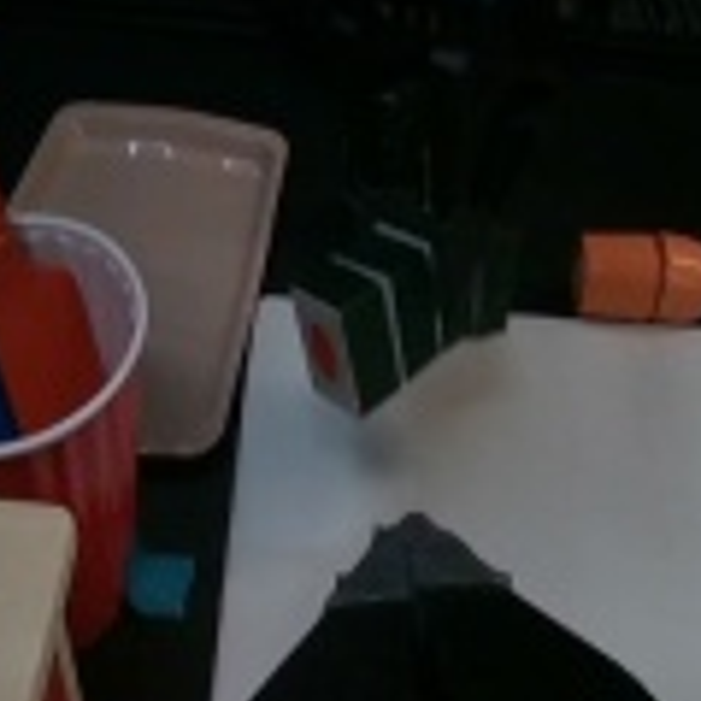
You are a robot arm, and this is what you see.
Looking at this photo, what's the depth of the point at 574,397 (m)? 0.438 m
Give me the depth of the point at 279,232. Report lengths in m. 0.513 m
Find the pink tray. Give the pixel, then the depth in m. 156,209, 0.524 m
